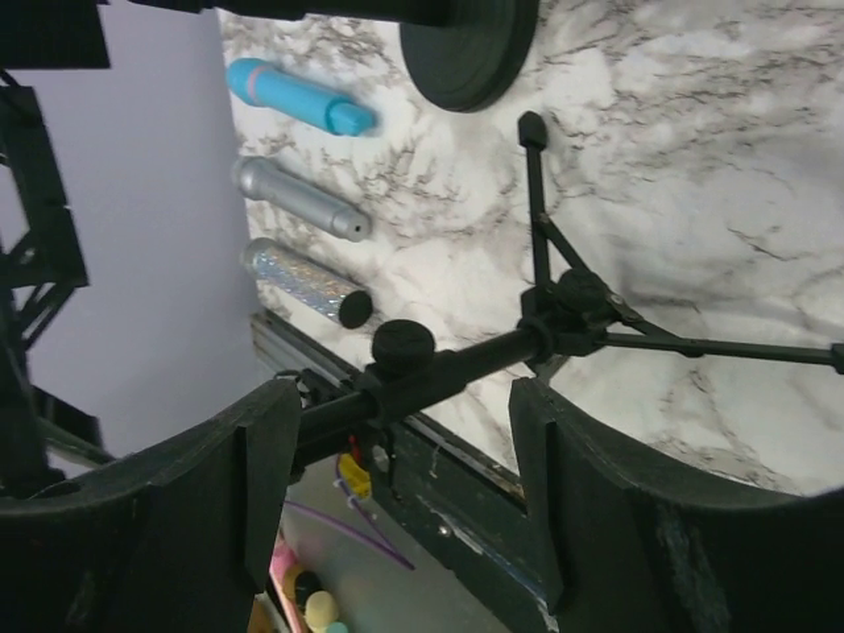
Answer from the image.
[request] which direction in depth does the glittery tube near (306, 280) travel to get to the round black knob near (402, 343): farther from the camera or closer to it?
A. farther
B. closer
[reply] B
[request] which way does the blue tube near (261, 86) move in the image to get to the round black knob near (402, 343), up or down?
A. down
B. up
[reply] A
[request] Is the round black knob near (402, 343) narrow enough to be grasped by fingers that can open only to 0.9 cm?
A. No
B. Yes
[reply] A
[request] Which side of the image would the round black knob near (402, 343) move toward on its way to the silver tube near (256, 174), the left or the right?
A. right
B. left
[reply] B
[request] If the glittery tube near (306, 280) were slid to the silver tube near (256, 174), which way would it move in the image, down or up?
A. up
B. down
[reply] A
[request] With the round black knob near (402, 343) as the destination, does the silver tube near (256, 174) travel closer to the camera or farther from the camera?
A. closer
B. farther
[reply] A
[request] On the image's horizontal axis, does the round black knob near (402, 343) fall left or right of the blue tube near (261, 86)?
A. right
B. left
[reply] A
